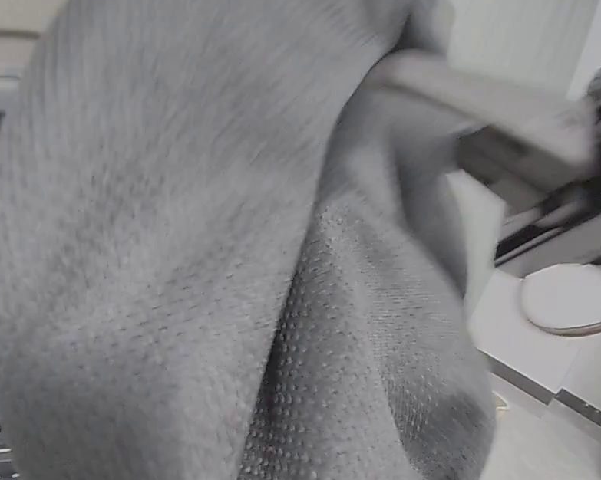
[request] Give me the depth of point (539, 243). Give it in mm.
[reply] Point (539, 243) sits about 136 millimeters away.
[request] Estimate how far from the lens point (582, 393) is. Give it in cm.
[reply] That's 196.2 centimeters.
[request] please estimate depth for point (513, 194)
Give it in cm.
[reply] Depth: 13.7 centimeters.
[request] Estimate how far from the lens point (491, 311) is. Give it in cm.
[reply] Its depth is about 225.0 centimeters.
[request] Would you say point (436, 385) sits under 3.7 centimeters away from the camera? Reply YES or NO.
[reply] NO
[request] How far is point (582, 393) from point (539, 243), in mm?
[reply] Around 2613 millimeters.
